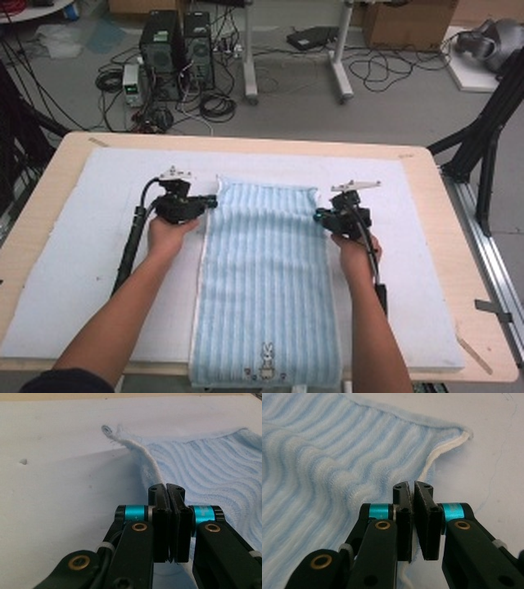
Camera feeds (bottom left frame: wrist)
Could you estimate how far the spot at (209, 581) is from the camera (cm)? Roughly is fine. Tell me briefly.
7 cm or so.
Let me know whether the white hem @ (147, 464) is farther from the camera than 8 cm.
yes
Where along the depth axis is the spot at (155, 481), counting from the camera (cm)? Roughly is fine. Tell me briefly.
16 cm, roughly.
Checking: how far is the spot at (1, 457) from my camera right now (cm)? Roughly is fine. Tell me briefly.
The camera is 16 cm from the spot at (1, 457).
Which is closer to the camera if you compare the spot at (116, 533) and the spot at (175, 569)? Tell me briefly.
Closer: the spot at (116, 533)
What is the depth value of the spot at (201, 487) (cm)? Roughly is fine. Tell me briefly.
Approximately 18 cm.
